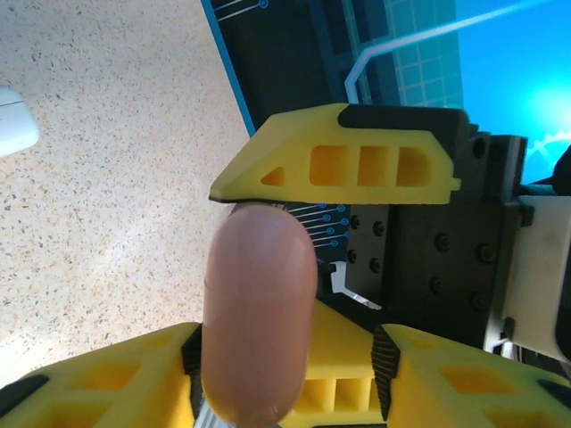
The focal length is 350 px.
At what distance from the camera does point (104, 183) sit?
0.33 meters

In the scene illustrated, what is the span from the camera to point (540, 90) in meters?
0.62

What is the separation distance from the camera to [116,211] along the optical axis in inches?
13.16

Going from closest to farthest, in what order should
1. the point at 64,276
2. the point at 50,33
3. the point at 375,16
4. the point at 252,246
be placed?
the point at 252,246 < the point at 64,276 < the point at 50,33 < the point at 375,16

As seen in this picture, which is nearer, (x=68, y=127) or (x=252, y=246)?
(x=252, y=246)

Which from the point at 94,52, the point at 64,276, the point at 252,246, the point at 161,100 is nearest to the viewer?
the point at 252,246

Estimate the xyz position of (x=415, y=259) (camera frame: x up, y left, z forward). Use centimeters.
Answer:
(-1.8, -5.0, 13.4)

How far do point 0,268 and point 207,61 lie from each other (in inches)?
17.77

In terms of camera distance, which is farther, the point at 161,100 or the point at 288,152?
the point at 161,100

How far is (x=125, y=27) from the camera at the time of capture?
39.3cm

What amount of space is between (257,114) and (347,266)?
2.028 ft

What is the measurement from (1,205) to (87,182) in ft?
0.25

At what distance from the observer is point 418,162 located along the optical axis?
0.313 feet

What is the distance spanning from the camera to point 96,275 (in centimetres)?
30.0

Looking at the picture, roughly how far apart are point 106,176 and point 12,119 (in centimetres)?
10.1

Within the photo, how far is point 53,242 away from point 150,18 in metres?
0.32

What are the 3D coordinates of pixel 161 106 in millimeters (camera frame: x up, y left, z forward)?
(134, 155, 432)

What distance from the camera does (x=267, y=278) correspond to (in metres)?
0.07

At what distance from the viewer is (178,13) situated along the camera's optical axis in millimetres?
512

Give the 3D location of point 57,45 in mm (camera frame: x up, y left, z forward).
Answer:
(149, 202, 304)

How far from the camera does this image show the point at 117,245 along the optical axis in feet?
1.07

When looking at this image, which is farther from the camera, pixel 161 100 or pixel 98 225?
pixel 161 100

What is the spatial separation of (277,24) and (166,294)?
529 mm
